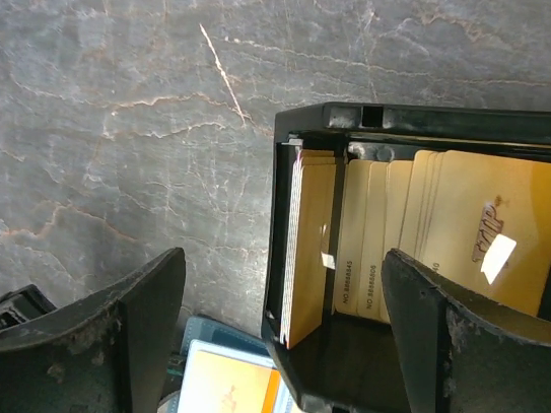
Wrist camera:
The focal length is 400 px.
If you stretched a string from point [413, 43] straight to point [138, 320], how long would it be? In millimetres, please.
179 millimetres
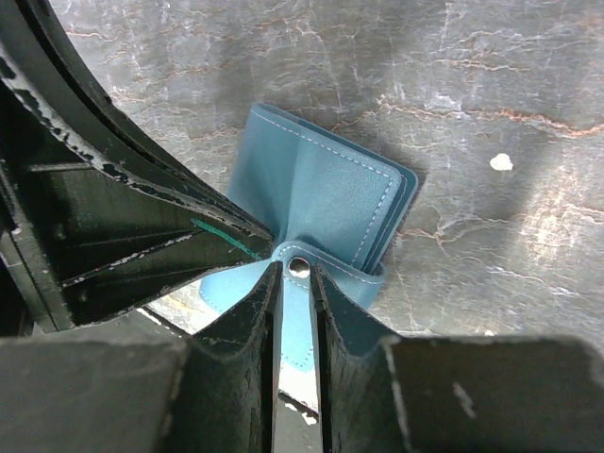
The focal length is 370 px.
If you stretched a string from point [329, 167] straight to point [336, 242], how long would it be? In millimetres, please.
30 millimetres
